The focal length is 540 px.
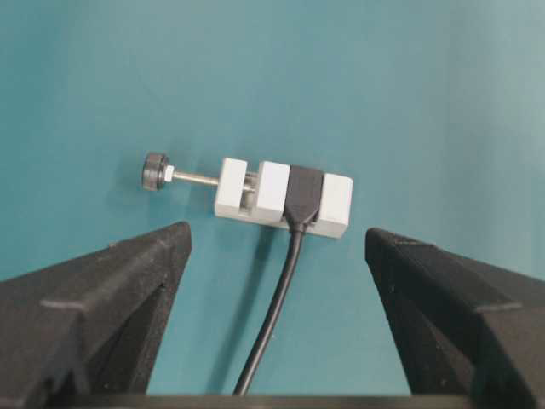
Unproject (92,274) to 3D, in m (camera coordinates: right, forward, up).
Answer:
(-0.035, 0.111, -0.015)

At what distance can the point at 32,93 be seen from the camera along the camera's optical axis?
29.5 centimetres

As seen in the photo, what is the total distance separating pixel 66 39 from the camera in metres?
0.311

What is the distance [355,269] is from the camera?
279 mm

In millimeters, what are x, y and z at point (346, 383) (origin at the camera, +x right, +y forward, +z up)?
(40, 257, -86)

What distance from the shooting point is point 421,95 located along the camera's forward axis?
1.067ft

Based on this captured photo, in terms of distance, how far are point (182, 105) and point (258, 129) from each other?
0.146 ft

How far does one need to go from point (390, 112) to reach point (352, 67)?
36 mm

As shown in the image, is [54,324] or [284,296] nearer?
[54,324]

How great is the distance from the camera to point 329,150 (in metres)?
0.304

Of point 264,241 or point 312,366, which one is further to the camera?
point 264,241

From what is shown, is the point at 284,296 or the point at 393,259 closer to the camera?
the point at 393,259

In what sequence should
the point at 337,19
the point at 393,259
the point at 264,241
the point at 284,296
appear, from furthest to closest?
the point at 337,19 → the point at 264,241 → the point at 284,296 → the point at 393,259

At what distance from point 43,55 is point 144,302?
0.717 ft

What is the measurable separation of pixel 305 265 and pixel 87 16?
194mm

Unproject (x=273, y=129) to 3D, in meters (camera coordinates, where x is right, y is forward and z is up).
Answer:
(0.006, 0.305, 0.041)

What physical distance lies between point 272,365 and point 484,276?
16.6cm

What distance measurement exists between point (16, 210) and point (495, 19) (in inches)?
12.38

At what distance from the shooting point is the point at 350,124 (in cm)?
31.2

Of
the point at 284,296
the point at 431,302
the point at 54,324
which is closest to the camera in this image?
the point at 54,324

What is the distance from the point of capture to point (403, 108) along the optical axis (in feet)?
1.049

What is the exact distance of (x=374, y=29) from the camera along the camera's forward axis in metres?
0.340

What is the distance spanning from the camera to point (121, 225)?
274mm
